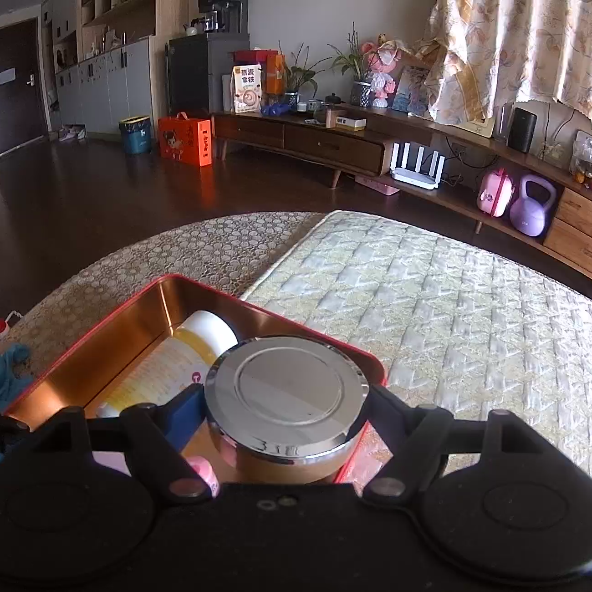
Measuring sideways from the purple kettlebell, which edge of the frame, right or left, could a ruler reach in the shortest distance?
[a] left
[b] right
=> b
Lit by the same flash from equal distance, which of the purple kettlebell or the round chrome-lidded tin located at (289,399) would block more of the light?
[a] the purple kettlebell
[b] the round chrome-lidded tin
=> a
To photograph it on a seamless paper sweep, which of the purple kettlebell or the round chrome-lidded tin located at (289,399) would need the shorter sheet?
[a] the purple kettlebell
[b] the round chrome-lidded tin
=> b
In a list sorted by increasing x-coordinate, would an object exactly at the image centre come after or before the purple kettlebell?
[a] after
[b] before
=> b
